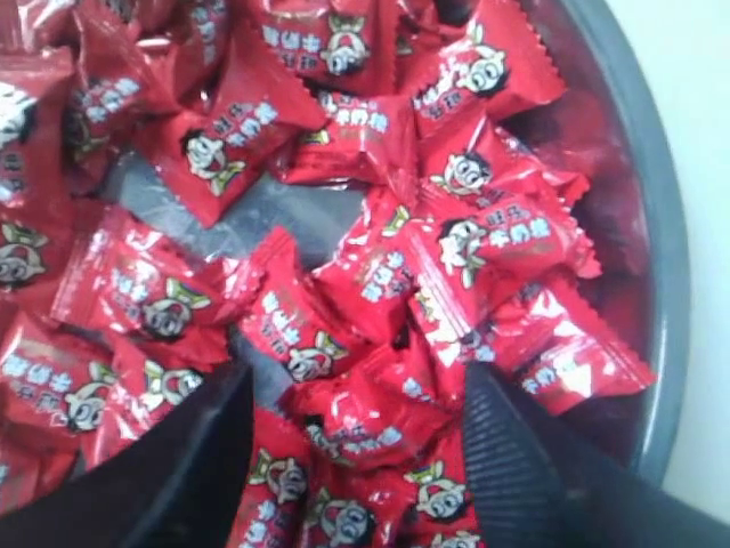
Q: Does the gap between the lens and the spot at pixel [431, 178] exceed 10 inches?
A: nope
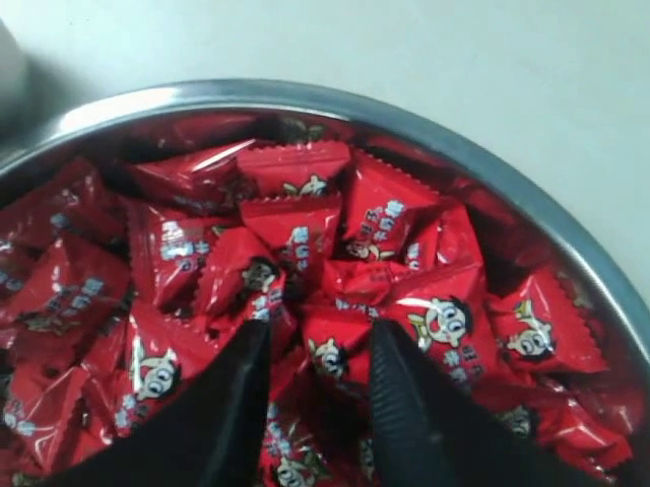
Q: Does the gap between the lens and the spot at pixel [468, 296] exceed 2 inches?
A: yep
